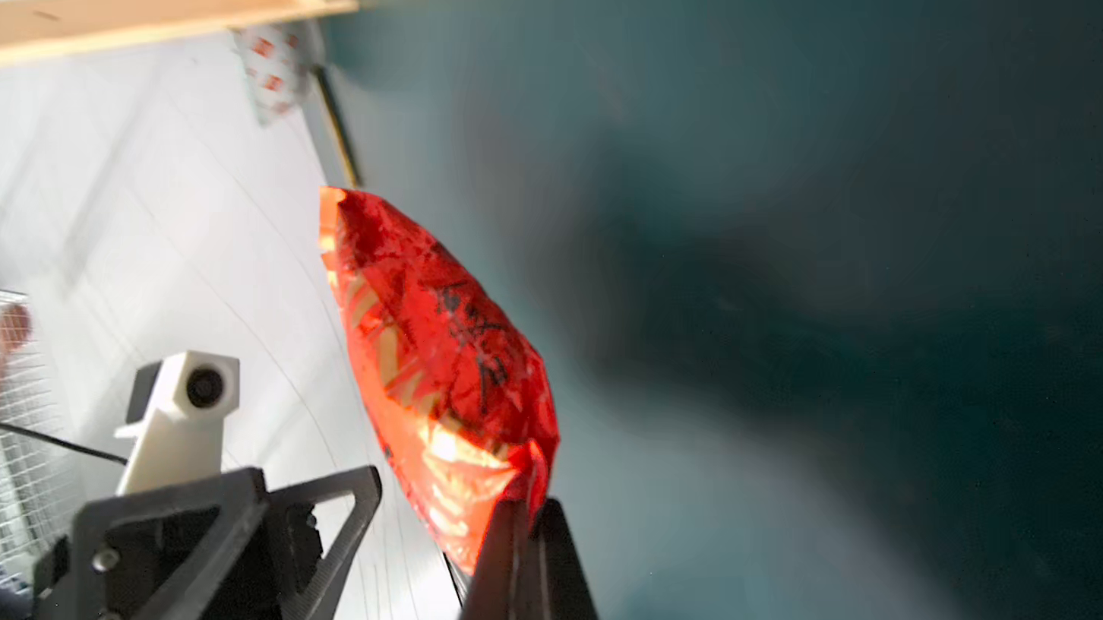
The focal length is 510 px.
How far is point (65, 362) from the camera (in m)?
0.578
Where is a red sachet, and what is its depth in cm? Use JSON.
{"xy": [447, 370], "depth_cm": 9.1}
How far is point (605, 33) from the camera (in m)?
0.094
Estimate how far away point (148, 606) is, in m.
0.185
